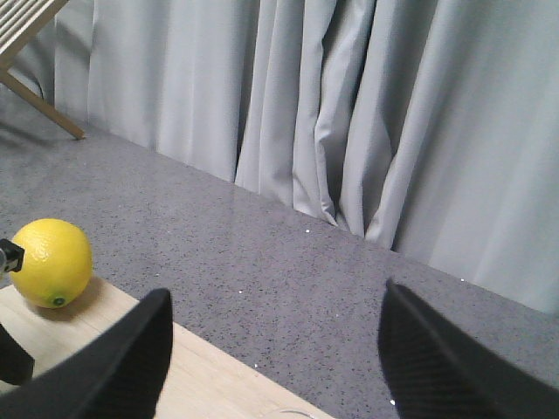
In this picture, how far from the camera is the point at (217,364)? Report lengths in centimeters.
Somewhere near 34.6 centimeters.

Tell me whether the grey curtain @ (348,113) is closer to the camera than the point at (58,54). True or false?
True

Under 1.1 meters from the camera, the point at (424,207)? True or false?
True

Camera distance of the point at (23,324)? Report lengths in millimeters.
The camera is 351 millimeters from the point at (23,324).

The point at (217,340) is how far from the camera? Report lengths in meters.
Its depth is about 0.395 meters.

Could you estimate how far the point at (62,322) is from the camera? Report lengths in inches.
Close to 14.1 inches.

